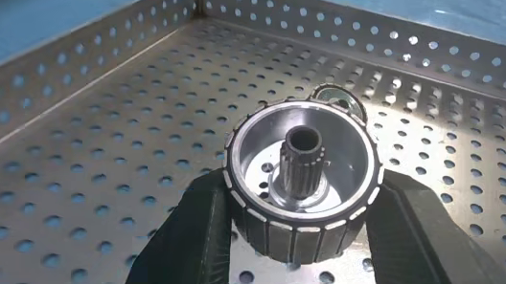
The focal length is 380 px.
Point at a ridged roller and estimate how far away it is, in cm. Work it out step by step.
Position in the image: (304, 177)
Edges: (300, 200), (303, 125)
Size in pixels = √((303 − 300)² + (200 − 125)²) = 75 px
Physical size ≈ 1.8 cm
Distance from the camera = focal length × physical size / size in pixels = 380 × 1.8 / 75 = 9.1 cm
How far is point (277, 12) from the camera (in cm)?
30.9
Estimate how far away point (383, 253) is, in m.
0.086
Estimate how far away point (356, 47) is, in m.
0.296
